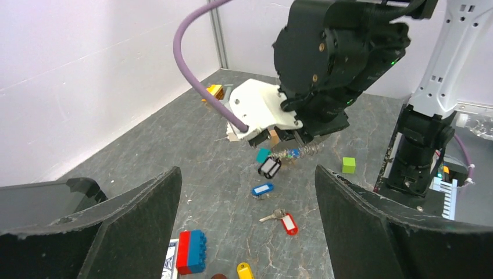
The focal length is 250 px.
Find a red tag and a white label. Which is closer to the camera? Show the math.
Red tag: at (288, 221), depth ~ 47.6 cm
White label: at (262, 188), depth ~ 54.1 cm
Depths: 47.6 < 54.1
Closer to the camera: red tag
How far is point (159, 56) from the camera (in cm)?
83.9
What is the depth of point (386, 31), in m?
0.203
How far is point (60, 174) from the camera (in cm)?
66.9
